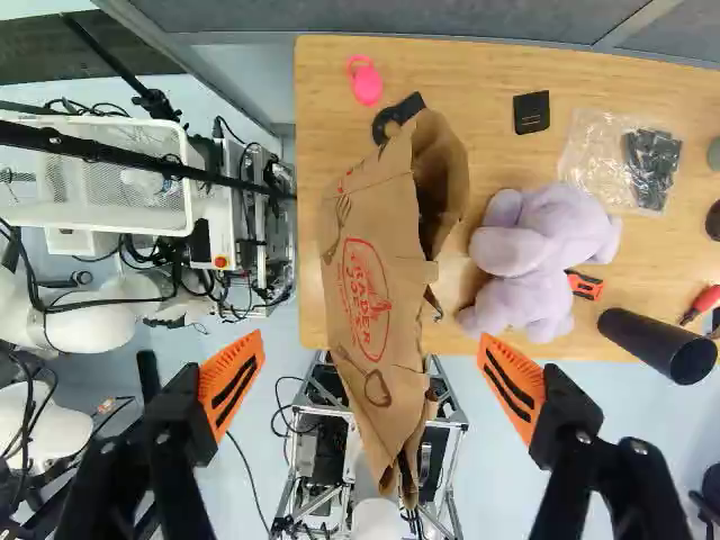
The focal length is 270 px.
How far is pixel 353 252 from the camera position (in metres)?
0.394

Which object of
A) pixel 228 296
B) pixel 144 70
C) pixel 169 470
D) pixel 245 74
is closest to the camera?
pixel 169 470

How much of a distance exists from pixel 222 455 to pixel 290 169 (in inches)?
64.40

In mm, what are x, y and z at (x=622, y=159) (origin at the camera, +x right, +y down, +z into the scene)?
(482, -233, 504)

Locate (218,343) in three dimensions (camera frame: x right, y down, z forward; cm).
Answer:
(-78.0, 32.3, 139.4)

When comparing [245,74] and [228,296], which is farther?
[228,296]

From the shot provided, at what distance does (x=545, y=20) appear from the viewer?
1.479 feet

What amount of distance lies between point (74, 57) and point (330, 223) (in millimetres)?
1498

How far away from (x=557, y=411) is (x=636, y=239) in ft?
2.127

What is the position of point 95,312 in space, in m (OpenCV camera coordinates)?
(-0.509, 0.057, 0.492)

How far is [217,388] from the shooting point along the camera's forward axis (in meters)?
0.128

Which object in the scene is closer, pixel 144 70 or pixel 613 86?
pixel 613 86

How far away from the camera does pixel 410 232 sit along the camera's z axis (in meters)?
0.250

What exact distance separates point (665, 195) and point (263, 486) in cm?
216.3

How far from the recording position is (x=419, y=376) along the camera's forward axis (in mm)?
277

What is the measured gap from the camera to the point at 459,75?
478 millimetres

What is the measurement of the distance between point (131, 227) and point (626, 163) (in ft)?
3.163

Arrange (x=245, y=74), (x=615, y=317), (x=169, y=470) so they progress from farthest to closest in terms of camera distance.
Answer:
(x=245, y=74) > (x=615, y=317) > (x=169, y=470)

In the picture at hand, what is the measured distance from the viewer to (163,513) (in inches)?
3.18

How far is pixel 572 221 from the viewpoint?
36.5 centimetres

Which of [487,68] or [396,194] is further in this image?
[487,68]

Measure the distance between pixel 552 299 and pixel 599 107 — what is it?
1.223 feet

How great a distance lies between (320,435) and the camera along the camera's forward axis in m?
0.953
